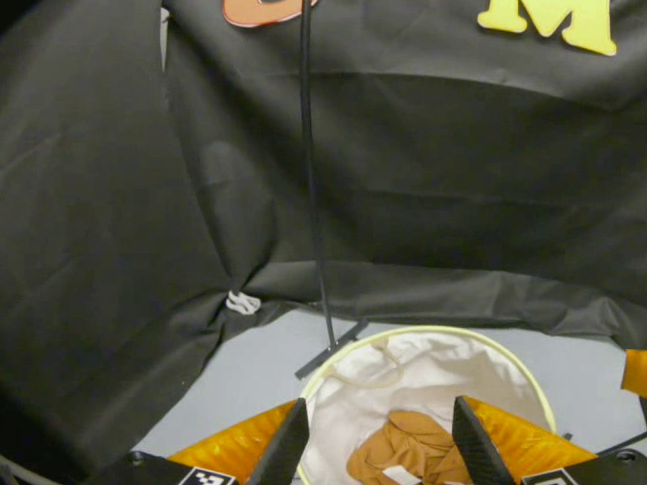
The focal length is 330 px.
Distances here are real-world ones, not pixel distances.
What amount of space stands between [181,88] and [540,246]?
1.119 meters

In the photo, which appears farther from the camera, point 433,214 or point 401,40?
point 433,214

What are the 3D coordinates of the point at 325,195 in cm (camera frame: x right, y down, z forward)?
(0.3, -14.1, 83.9)

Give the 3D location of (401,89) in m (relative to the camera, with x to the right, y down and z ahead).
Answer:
(0.149, -0.378, 0.602)

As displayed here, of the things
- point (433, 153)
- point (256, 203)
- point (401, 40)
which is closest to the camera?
point (401, 40)

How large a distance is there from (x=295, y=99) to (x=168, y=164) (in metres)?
0.395

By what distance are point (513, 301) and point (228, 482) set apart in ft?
3.472

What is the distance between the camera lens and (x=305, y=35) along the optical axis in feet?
1.508

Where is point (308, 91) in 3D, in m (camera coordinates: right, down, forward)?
(-0.040, -0.310, 0.523)

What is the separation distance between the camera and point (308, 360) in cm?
104.6

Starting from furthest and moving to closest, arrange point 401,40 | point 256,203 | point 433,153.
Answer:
1. point 256,203
2. point 433,153
3. point 401,40

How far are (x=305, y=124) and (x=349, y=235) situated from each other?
0.426 m

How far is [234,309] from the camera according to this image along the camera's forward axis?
119.1 centimetres

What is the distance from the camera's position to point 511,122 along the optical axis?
0.563 metres

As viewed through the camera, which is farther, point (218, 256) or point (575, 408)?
point (218, 256)

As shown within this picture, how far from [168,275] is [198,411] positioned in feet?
1.766

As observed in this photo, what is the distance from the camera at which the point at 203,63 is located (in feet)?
2.227

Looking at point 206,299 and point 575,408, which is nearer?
point 575,408

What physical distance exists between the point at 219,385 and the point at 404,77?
1188 millimetres

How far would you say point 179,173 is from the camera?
0.836 meters

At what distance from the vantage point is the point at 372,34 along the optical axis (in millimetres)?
544

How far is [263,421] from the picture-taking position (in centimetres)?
11.4

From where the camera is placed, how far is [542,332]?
0.869 m
